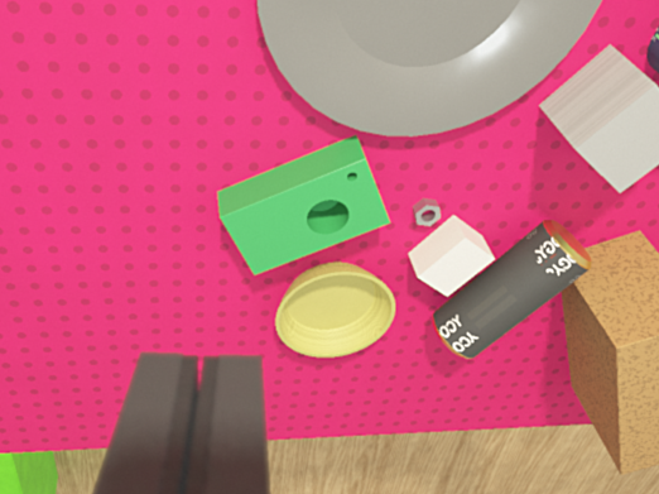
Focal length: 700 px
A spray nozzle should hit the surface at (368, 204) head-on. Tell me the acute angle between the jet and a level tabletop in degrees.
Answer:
90
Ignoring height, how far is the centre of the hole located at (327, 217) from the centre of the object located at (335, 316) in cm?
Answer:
11
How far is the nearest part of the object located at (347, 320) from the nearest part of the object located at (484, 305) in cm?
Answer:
4
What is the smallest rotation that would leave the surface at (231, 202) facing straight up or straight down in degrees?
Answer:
90
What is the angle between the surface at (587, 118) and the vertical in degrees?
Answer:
0
